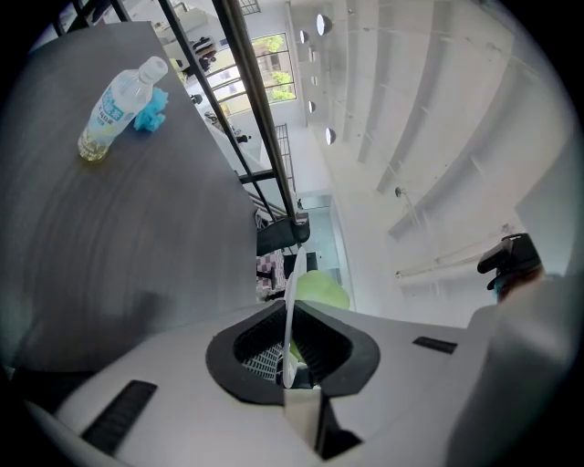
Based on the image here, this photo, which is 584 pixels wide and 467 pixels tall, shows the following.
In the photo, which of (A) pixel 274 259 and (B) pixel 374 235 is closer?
(A) pixel 274 259

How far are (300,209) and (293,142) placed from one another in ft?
9.082

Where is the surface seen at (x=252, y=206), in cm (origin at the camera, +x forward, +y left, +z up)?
(91.0, 26.4, 17.9)

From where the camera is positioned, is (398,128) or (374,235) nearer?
(398,128)

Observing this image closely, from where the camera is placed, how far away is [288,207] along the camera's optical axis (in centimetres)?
113.4

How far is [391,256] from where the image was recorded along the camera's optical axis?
121.72 inches

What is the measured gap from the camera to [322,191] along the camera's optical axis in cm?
453.5

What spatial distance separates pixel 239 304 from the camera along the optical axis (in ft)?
1.812

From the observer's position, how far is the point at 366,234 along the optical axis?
3.556 metres

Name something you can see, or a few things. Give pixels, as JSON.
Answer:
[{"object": "plate", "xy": [294, 291]}, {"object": "vegetable", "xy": [325, 289]}]

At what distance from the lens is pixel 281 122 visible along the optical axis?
487.3cm

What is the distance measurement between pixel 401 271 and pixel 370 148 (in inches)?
135.95

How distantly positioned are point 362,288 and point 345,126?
5054 mm

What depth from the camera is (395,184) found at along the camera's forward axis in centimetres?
275.7

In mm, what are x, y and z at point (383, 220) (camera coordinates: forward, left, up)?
(3358, -2542, 342)

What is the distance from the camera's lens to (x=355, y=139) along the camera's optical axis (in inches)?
144.23

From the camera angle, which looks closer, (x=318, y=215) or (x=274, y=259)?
(x=274, y=259)

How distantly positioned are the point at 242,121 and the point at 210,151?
5.847 meters
